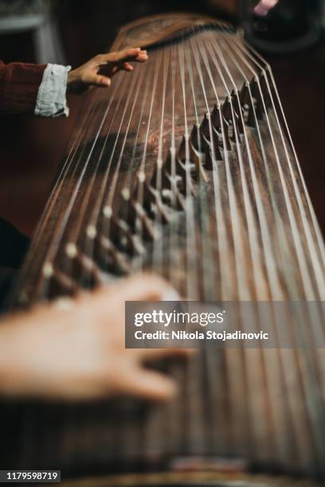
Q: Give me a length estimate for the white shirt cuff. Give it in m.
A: 0.10 metres
